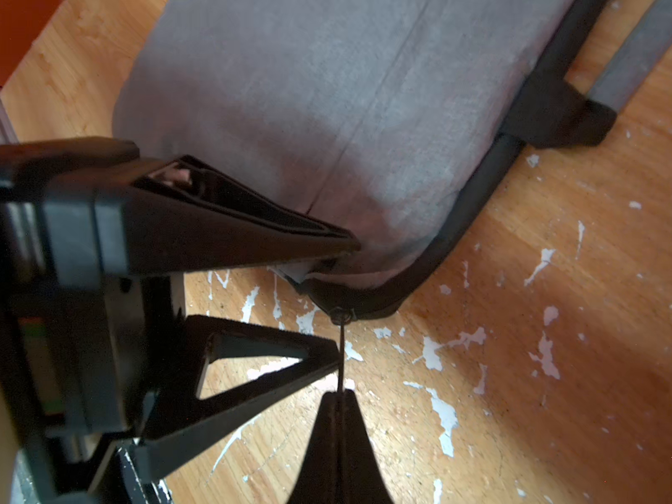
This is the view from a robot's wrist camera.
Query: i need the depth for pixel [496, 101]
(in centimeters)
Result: 15 centimeters
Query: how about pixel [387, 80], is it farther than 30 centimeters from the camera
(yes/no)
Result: no
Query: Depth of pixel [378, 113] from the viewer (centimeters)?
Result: 17 centimeters
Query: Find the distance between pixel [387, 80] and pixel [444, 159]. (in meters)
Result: 0.06 meters
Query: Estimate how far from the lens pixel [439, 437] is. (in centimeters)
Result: 15 centimeters
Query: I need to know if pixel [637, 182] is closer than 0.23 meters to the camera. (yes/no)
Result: yes
